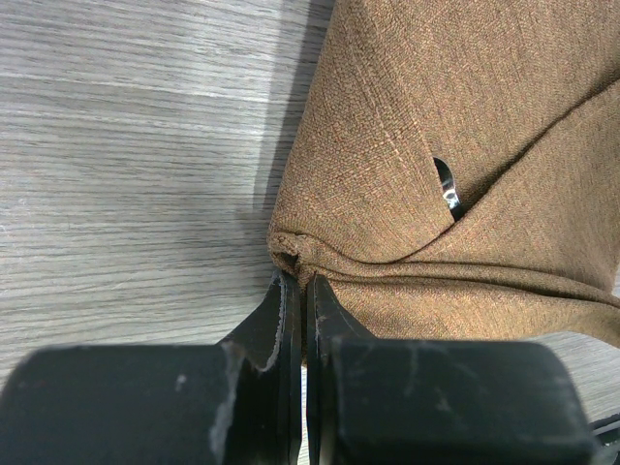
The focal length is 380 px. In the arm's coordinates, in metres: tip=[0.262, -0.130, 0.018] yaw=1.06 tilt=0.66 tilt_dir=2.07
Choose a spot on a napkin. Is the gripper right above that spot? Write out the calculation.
Napkin: pixel (435, 145)
Going straight down, the gripper lands at: (297, 275)
Gap right in the picture ≈ 0.060 m
Gap up in the picture ≈ 0.050 m
Picture right, in the arm's axes = (cos(yaw), sin(yaw)) = (cos(1.06), sin(1.06)) = (0.489, 0.872)
Picture up, in the arm's axes = (-sin(yaw), cos(yaw)) = (-0.872, 0.489)
Move = gap right × picture right + gap up × picture up = 0.060 × (0.489, 0.872) + 0.050 × (-0.872, 0.489) = (-0.014, 0.077) m
New position = tip + move = (0.262, -0.130) + (-0.014, 0.077) = (0.248, -0.053) m
Distance to move = √((-0.014)² + 0.077²) = 0.078 m
Lined up (within 0.02 m)? 0.078 ≥ 0.02, so no
